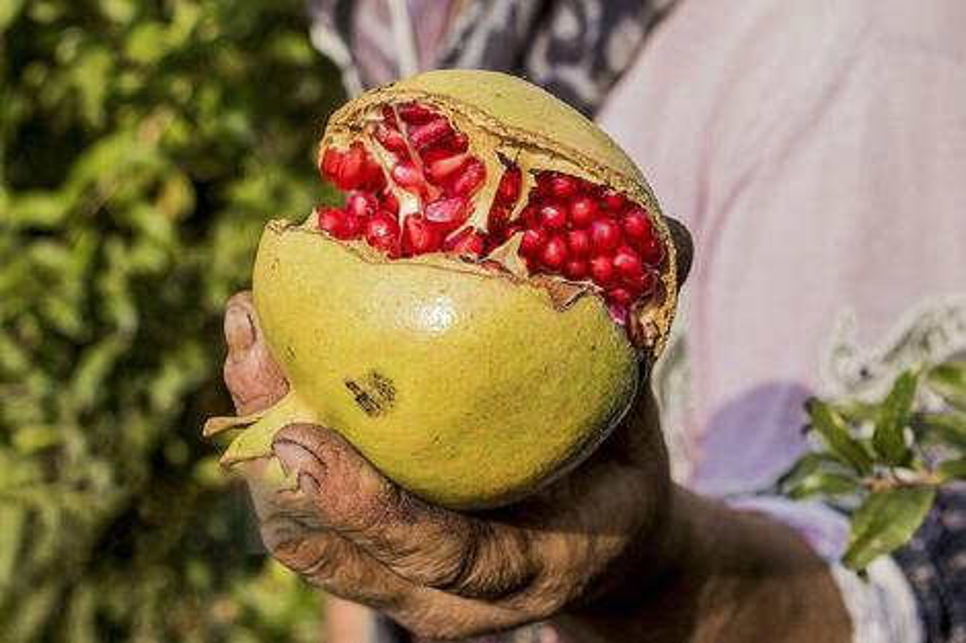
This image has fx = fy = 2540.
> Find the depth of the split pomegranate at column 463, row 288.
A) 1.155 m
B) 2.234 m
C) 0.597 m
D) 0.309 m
C
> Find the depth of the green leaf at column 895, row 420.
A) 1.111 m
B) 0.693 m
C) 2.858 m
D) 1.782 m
B
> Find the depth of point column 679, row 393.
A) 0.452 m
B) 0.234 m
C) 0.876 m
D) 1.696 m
C
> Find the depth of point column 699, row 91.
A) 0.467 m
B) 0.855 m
B
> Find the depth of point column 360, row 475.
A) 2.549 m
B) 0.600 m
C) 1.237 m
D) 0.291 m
B
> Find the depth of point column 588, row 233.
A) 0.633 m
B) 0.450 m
A
